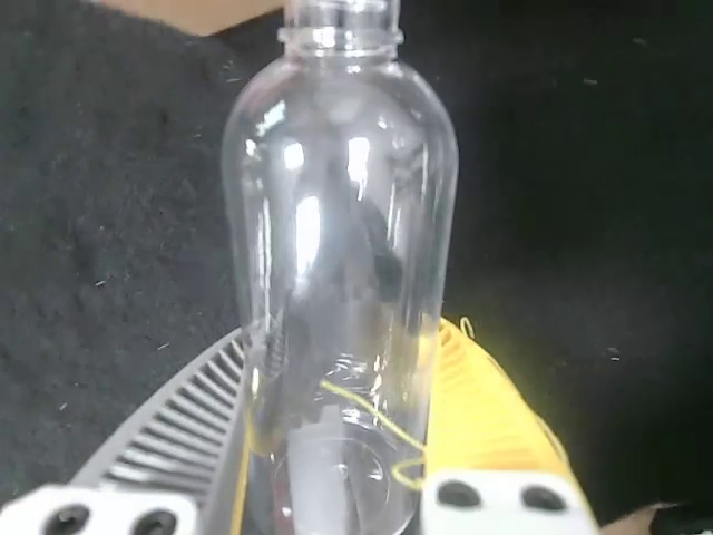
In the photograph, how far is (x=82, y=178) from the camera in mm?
165

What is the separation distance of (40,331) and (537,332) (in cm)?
16.8

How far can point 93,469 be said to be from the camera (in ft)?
0.304

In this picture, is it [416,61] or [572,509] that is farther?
[416,61]

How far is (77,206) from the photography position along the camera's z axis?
0.168 metres

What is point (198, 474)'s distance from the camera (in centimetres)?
9.6

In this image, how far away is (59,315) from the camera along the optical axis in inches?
7.05

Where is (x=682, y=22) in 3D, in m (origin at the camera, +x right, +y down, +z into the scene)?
(0.083, -0.059, 0.124)

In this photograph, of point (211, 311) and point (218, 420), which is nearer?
point (218, 420)

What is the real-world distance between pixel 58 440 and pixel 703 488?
0.218 meters

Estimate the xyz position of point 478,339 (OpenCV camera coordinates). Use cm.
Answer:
(4.0, 2.3, 15.1)

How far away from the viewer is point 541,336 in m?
0.148

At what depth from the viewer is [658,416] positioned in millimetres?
146

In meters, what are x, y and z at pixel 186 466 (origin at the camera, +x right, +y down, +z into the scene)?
(-0.030, 0.039, 0.098)

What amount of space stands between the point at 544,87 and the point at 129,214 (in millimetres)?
129

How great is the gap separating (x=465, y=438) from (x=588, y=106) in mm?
90

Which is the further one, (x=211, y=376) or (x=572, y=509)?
(x=211, y=376)

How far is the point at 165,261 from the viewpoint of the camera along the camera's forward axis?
0.166 meters

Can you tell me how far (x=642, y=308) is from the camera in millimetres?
141

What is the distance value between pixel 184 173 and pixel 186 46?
0.121ft

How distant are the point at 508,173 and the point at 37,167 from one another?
0.490ft
